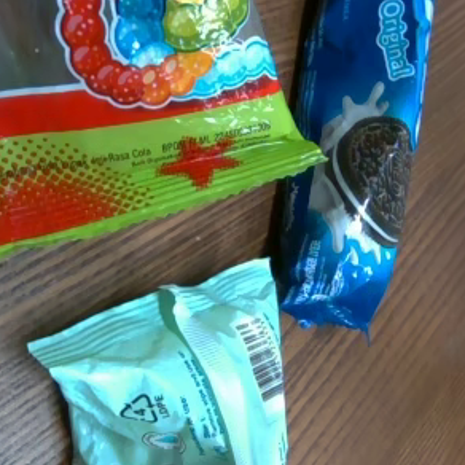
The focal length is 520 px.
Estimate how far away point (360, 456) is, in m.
0.258
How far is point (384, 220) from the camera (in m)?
0.189
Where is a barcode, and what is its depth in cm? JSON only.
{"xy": [257, 333], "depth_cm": 15.9}
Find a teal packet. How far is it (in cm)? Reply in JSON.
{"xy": [168, 367], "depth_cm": 13.1}
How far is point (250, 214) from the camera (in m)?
0.199
